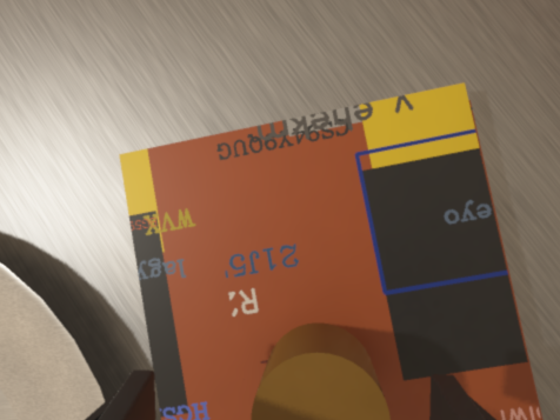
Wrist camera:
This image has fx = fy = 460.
more distant of the cylinder at pixel 320,404 / pixel 486,294: pixel 486,294
range to the book at pixel 334,253 (mm): 187
pixel 35,391 depth (mm): 203
pixel 546,398 camera range (mm): 195
real distance the cylinder at pixel 320,404 to pixel 457,2 (mm): 174
camera-to-pixel 548,262 distance (mm): 195
estimated depth of pixel 445,370 (mm): 183
viewer distance to pixel 211,105 (mm): 208
